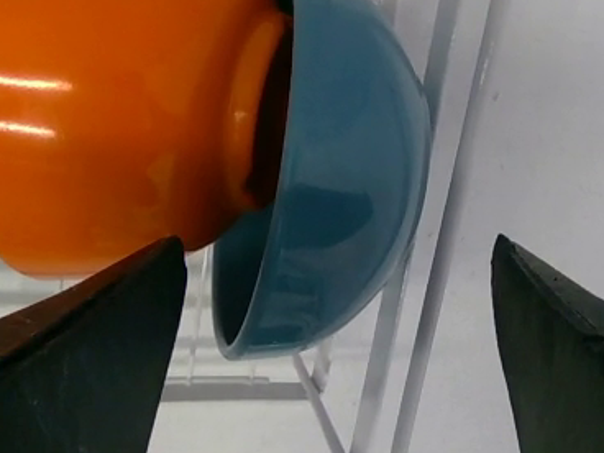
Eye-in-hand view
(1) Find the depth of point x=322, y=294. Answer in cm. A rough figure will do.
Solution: 16
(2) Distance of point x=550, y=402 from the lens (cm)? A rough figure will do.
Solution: 10
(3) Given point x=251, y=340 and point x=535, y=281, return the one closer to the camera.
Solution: point x=535, y=281
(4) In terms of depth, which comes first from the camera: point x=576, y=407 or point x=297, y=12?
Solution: point x=576, y=407
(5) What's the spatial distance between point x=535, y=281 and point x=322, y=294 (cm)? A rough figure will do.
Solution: 6
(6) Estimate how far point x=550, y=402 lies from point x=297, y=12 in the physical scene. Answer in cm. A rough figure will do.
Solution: 10
